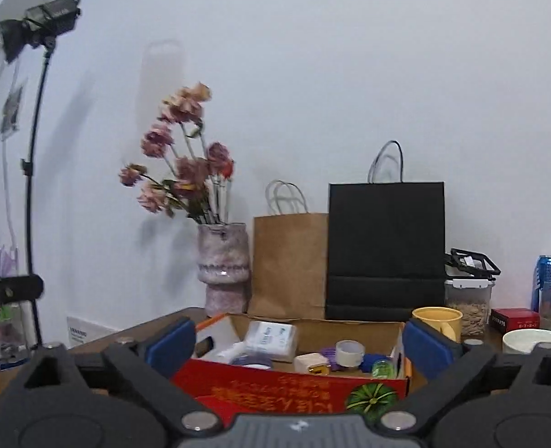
I need to know which is nearer the camera, the green bottle located at 381,368 or the tape roll located at 349,352.
Answer: Closer: the green bottle
Estimate the distance from the camera to the open red cardboard box located at 281,386. Report lengths in meters.
Answer: 0.361 m or so.
Which sits in front relative to the camera, the white labelled tub located at 270,338 or the cream cube located at 310,364?
Answer: The cream cube is in front.
The spot at 40,220 — depth? Report lengths in meters.
Answer: Approximately 1.386 m.
